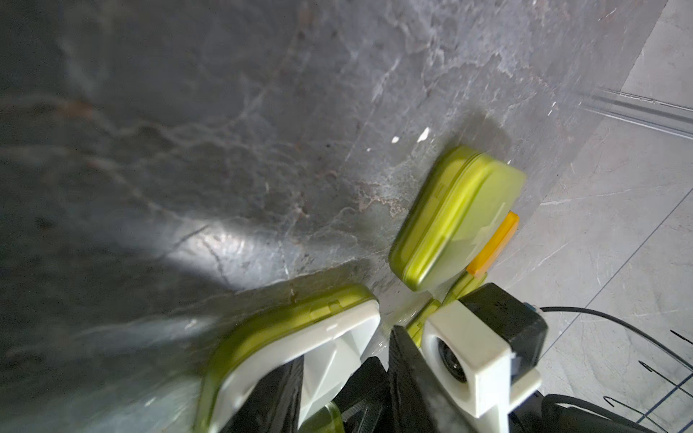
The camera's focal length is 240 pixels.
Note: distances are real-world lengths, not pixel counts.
How far do you reckon the spot at 630,169 is from the spot at 252,125? Use a full sentence.
From the spot at 630,169 to the spot at 252,125 it is 0.784 meters.

Which is at a greater distance from the camera, the spot at 594,271 or the spot at 232,171? Use a full sentence.
Given the spot at 594,271 and the spot at 232,171, the farther one from the lens is the spot at 594,271.

Please tell me the depth of the spot at 252,125 as seen from the camera. Use a full sentence.
The spot at 252,125 has a depth from the camera of 0.047 meters.

How much larger is the depth of the spot at 592,164 than that of the spot at 385,106? Use a full sentence.
The additional distance from the camera to the spot at 592,164, beyond the spot at 385,106, is 0.485 meters.

distance from camera to the spot at 630,169? Use a full sentence.
As far as I can tell, the spot at 630,169 is 0.515 meters from the camera.

how far is it the spot at 592,164 to the spot at 232,171
Use a full sentence.
The segment joining the spot at 592,164 and the spot at 232,171 has a length of 0.778 meters.

